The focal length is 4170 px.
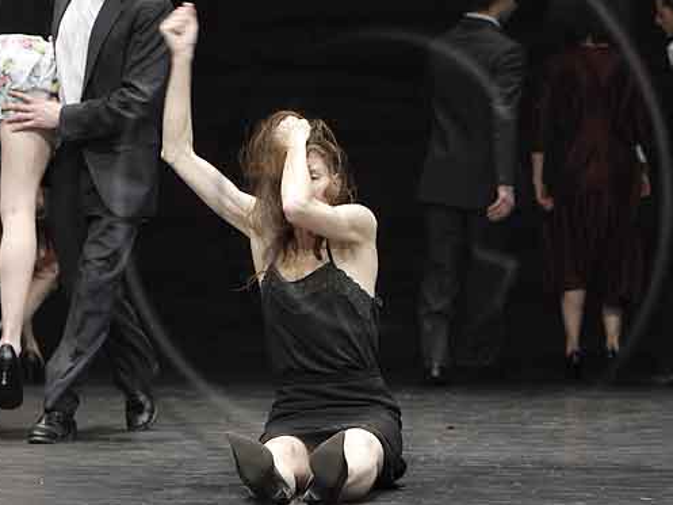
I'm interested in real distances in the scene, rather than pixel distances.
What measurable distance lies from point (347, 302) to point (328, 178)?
0.33 meters

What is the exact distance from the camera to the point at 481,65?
49.6 feet

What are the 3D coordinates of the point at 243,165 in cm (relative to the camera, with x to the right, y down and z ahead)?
(-23, -21, 1029)

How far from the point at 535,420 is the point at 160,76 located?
1859 millimetres

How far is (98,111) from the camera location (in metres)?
11.7

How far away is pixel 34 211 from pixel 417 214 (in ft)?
27.0

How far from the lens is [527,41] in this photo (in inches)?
791

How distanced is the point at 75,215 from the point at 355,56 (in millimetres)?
8547

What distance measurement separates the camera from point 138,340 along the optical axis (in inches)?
480

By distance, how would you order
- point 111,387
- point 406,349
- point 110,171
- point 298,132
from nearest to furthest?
point 298,132 < point 110,171 < point 111,387 < point 406,349

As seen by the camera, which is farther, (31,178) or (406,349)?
(406,349)

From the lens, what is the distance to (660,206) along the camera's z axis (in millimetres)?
19066

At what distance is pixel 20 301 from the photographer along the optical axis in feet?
39.3

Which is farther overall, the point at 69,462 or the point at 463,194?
the point at 463,194

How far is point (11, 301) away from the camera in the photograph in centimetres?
1194

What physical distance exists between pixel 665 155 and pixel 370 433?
6962 millimetres

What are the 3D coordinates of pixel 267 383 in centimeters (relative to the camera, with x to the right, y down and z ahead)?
(-25, 47, 1491)

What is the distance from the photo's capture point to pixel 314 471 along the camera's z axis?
9.13m

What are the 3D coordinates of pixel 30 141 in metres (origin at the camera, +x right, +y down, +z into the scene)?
(-0.88, -0.32, 11.96)

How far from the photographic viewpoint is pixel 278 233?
9.93 m

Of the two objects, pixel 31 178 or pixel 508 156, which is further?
pixel 508 156

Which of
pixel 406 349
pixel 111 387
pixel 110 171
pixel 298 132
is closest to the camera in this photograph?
pixel 298 132

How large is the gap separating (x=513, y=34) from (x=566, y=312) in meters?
4.51
